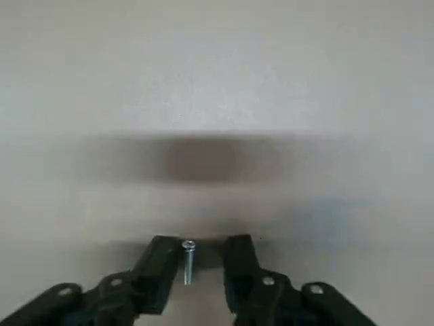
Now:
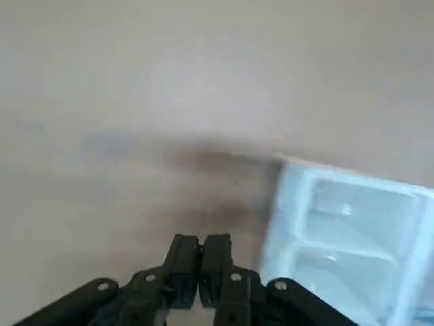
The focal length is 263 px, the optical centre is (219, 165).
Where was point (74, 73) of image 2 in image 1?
[264, 104]
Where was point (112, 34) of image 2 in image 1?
[328, 22]
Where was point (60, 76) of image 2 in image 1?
[237, 113]
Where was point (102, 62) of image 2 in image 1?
[313, 77]
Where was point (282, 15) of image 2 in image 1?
out of view
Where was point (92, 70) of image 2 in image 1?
[296, 94]
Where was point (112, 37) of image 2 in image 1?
[327, 27]
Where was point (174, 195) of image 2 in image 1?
out of view
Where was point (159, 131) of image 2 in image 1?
[422, 182]
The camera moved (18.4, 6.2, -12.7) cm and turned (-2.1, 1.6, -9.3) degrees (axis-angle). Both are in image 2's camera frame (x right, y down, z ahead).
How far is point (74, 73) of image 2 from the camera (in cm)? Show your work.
Match in image 1: (264, 104)
Lens distortion: small
With the camera's turn undone = (264, 104) rotated by (2.1, -1.6, 9.3) degrees = (267, 102)
Shift in x = 267 - 74 = 193 px
Pixels from centre = 267 - 219 = 48 px
Depth = (focal length · move right - pixels from centre · move ahead) / shift = (263 · 18.4 - 48 · (-12.7)) / 193 = (4839.2 - (-609.6)) / 193 = 5448.8 / 193 = 28.2 cm
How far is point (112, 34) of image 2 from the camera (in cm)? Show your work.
Match in image 1: (328, 22)
Lens distortion: small
With the camera's turn undone = (328, 22) rotated by (2.1, -1.6, 9.3) degrees = (344, 30)
Shift in x = 344 - 112 = 232 px
Pixels from centre = 344 - 219 = 125 px
Depth = (focal length · move right - pixels from centre · move ahead) / shift = (263 · 18.4 - 125 · (-12.7)) / 232 = (4839.2 - (-1587.5)) / 232 = 6426.7 / 232 = 27.7 cm
